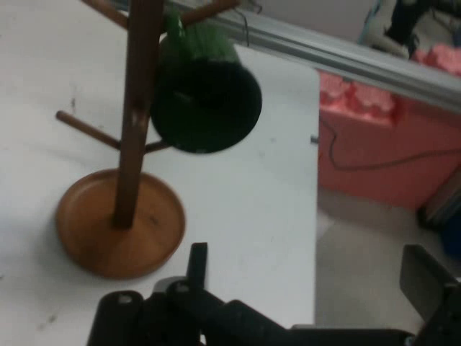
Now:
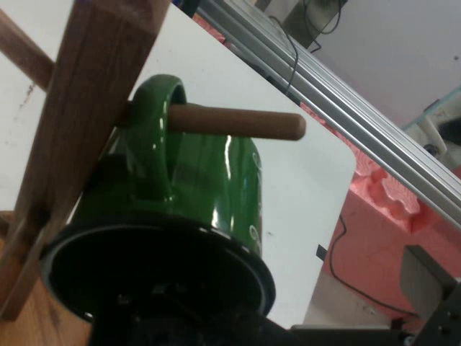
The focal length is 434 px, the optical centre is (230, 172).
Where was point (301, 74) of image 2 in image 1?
[253, 32]
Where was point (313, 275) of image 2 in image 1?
[314, 155]
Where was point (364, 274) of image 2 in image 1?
[375, 178]
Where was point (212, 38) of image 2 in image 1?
hidden
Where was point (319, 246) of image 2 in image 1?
[311, 136]
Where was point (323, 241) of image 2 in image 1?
[313, 132]
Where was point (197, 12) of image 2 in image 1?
hidden
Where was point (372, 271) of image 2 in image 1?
[380, 173]
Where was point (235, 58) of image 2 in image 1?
hidden
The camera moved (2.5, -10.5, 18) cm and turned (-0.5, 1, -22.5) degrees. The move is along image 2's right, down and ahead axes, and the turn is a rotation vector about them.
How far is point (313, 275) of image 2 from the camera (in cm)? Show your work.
Same point in image 1: (314, 155)
Lens distortion: small
Without the rotation = (314, 155) rotated by (0.5, -1, 22.5) degrees = (307, 183)
Disparity in y = 183 - 275 = -92 px
Pixels from centre = 183 - 172 = 11 px
Depth = (focal length × move down - pixels from centre × move ahead) / disparity = (434 × (-10.5) - 11 × 18) / (-92) = (-4557 - 198) / (-92) = -4755 / (-92) = 51.7 cm
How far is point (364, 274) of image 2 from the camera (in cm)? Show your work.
Same point in image 1: (375, 178)
Lens distortion: small
Without the rotation = (375, 178) rotated by (0.5, -1, 22.5) degrees = (354, 228)
Disparity in y = 228 - 274 = -46 px
Pixels from centre = 228 - 172 = 56 px
Depth = (focal length × move down - pixels from centre × move ahead) / disparity = (434 × (-10.5) - 56 × 18) / (-46) = (-4557 - 1008) / (-46) = -5565 / (-46) = 121.0 cm
